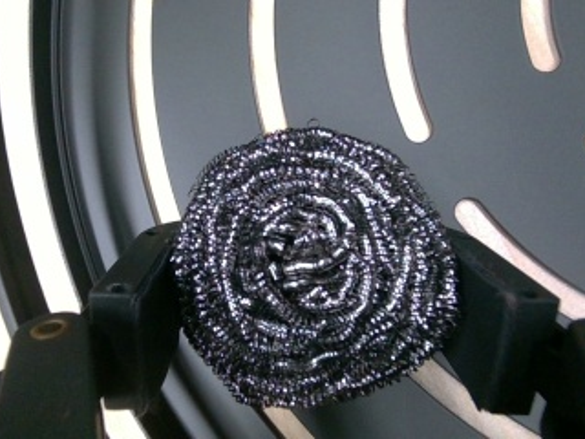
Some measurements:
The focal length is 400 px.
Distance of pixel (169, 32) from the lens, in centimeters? Estimated at 12.8 cm.
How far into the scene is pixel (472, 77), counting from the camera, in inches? The depth is 4.8 in.
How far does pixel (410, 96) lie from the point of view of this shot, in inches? I'd say 4.8 in.
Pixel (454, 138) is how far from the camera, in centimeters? 12.1 cm, roughly.
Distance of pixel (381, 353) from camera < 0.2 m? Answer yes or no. Yes
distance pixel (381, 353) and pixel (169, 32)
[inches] 4.6 in or so.
